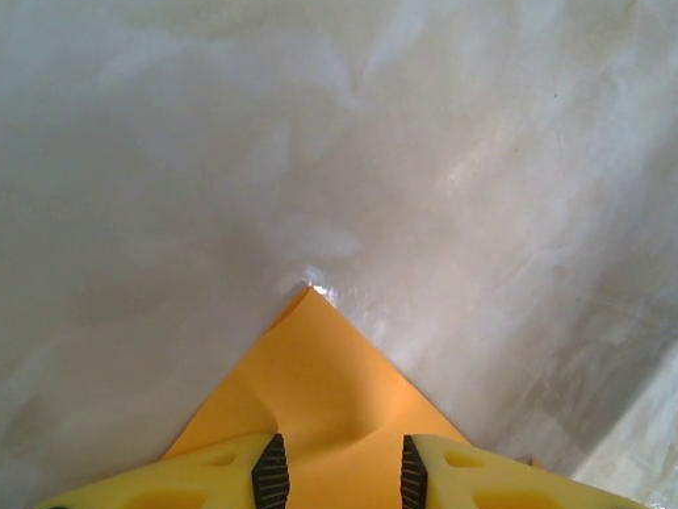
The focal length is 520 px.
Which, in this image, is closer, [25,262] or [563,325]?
[25,262]

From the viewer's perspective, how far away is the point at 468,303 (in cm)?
11.0

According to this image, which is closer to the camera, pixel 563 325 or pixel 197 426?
pixel 197 426

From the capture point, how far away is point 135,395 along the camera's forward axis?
0.07 m

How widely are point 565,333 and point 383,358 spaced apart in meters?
0.06

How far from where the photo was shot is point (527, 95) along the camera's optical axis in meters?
0.10

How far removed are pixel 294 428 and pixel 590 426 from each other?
4.51 inches

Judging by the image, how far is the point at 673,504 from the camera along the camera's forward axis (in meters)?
0.24

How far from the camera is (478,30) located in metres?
0.09

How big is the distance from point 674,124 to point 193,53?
12.9 centimetres

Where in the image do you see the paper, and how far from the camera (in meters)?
(319, 382), 0.092 meters

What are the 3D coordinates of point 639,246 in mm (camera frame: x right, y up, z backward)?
(85, 2, -145)

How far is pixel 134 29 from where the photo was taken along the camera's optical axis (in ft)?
0.20

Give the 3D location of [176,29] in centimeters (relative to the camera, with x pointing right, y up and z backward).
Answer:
(-2.0, 2.8, -6.4)

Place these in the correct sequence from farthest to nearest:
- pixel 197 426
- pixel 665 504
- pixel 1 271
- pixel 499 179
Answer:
1. pixel 665 504
2. pixel 499 179
3. pixel 197 426
4. pixel 1 271

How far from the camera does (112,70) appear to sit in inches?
2.40

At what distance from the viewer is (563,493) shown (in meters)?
0.07

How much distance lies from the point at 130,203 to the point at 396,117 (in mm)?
44
